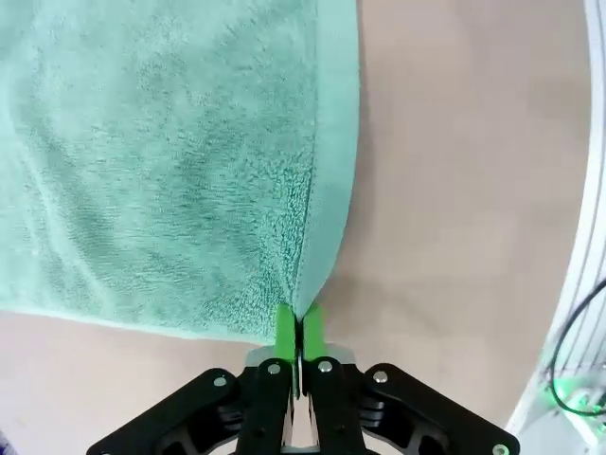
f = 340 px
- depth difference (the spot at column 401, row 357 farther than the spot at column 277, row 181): 2.8 centimeters
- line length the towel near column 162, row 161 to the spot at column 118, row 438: 12.0 centimeters
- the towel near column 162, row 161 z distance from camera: 15.1 centimeters
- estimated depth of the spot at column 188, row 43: 13.2 centimeters
